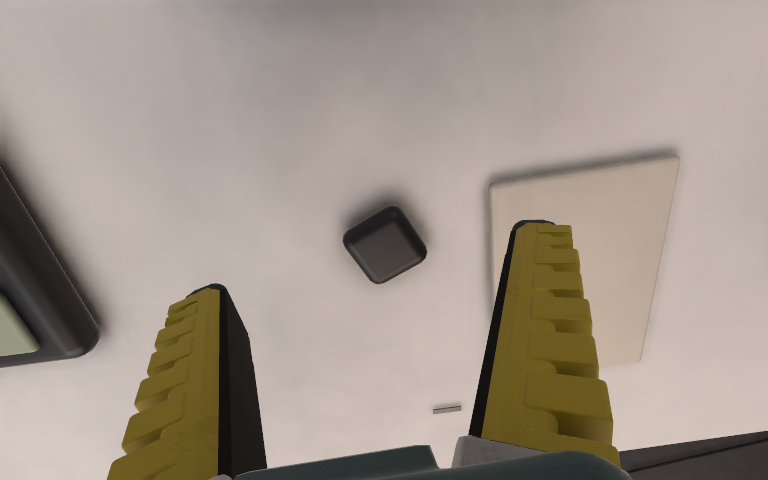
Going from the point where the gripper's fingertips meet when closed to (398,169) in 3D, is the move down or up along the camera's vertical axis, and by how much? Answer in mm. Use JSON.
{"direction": "up", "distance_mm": 51}

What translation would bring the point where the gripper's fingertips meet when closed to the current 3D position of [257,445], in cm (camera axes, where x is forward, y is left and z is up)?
(-4.8, 2.7, -3.5)

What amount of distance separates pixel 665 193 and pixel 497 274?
0.088 metres

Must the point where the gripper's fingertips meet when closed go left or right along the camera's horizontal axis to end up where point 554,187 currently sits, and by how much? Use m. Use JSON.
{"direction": "right", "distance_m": 0.086}

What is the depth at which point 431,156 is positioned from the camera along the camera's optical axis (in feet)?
0.556

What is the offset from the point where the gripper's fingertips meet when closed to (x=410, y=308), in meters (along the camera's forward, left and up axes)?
(0.067, -0.020, -0.022)

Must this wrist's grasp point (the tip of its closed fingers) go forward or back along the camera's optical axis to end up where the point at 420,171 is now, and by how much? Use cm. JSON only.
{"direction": "forward", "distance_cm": 3.3}

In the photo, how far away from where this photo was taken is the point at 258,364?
22.3 centimetres

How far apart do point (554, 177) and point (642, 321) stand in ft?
0.357

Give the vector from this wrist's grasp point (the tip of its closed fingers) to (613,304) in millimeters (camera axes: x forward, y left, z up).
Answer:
(61, -134, -19)

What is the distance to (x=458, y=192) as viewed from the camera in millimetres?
177

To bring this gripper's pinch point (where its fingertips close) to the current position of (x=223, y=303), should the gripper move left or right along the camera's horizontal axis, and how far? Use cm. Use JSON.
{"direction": "left", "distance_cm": 5.1}

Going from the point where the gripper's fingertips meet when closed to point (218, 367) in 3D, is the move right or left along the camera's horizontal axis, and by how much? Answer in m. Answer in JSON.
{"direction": "left", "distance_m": 0.038}

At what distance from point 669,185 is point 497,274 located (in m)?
0.090

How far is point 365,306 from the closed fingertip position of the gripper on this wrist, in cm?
7.0

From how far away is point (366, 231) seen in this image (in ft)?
0.565

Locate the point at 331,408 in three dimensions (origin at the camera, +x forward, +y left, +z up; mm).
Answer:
(240, 35, -113)

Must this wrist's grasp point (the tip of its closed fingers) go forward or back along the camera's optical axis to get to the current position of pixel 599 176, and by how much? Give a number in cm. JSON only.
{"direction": "forward", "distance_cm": 2.9}

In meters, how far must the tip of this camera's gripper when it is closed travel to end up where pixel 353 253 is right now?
0.041

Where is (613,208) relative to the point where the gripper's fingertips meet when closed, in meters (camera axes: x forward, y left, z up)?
(0.036, -0.118, 0.033)
